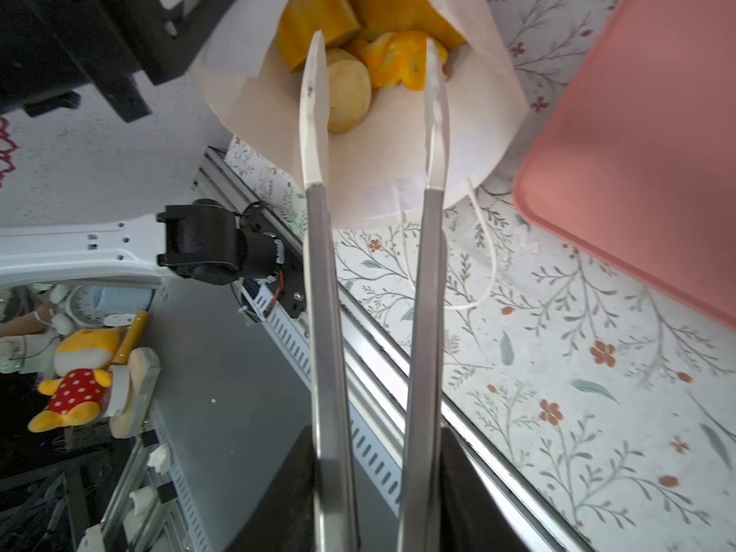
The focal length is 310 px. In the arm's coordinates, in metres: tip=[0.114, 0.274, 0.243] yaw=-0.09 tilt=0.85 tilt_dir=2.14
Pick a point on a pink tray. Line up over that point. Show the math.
Pink tray: at (671, 171)
Going straight down, the gripper lands at: (375, 445)
Gap right in the image ≈ 0.120 m
Gap up in the image ≈ 0.141 m
Image right, in the arm's axes = (cos(yaw), sin(yaw)) = (cos(-0.09), sin(-0.09)) = (0.996, -0.090)
Image up, in the arm's axes = (-sin(yaw), cos(yaw)) = (0.090, 0.996)
Move = gap right × image right + gap up × image up = 0.120 × (0.996, -0.090) + 0.141 × (0.090, 0.996) = (0.132, 0.130) m
Goal = tip + move = (0.114, 0.274) + (0.132, 0.130) = (0.246, 0.404) m
Distance to move = √(0.132² + 0.130²) = 0.185 m
Lined up to begin with (within 0.02 m)? 0.185 ≥ 0.02, so no
